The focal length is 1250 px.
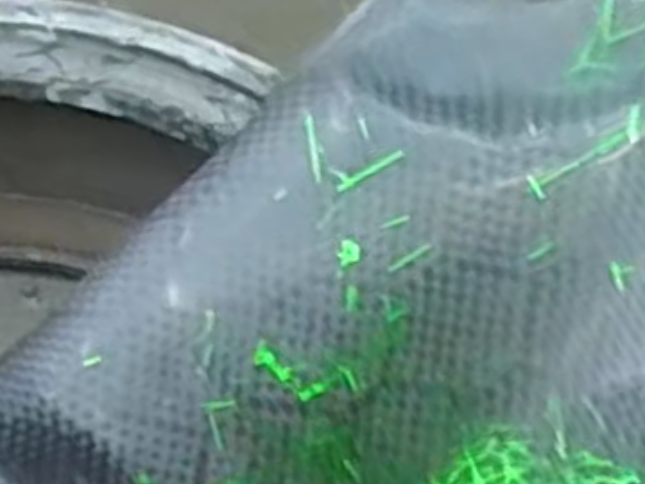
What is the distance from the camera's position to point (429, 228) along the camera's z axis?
19.9 cm

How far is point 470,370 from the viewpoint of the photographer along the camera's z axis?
7.89 inches

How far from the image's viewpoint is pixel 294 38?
1.088 metres

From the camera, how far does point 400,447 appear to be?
0.659 feet

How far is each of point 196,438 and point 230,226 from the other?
0.111 ft

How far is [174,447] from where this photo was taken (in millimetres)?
195

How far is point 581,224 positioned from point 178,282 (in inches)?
2.43

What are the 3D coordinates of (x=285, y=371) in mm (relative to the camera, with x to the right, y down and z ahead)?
(-6, 20, 197)

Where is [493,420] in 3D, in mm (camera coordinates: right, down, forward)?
(26, 28, 201)

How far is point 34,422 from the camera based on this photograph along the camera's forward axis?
19.6 centimetres

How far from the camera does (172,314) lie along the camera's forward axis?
0.196 m

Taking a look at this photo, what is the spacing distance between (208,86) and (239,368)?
523mm

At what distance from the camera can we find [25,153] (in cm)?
85.5

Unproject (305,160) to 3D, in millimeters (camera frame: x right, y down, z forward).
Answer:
(-3, -13, 201)

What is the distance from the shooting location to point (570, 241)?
7.86 inches
